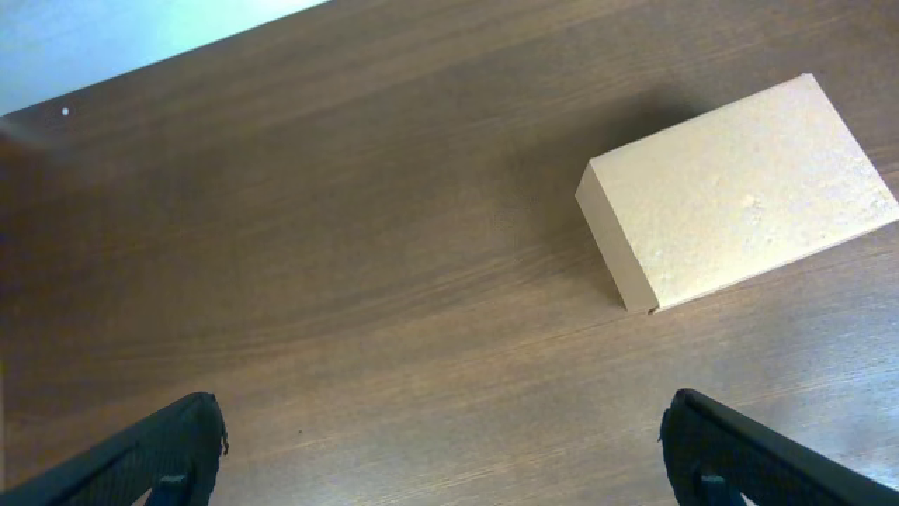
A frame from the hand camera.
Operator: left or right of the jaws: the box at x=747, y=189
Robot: right
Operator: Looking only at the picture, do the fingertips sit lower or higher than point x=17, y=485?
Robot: higher
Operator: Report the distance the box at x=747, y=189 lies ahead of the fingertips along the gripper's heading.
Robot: 11.0 inches
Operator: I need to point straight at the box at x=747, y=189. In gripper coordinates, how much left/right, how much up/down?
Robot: 9.4 inches right / 1.6 inches down
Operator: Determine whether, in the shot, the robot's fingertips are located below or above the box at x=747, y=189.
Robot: below
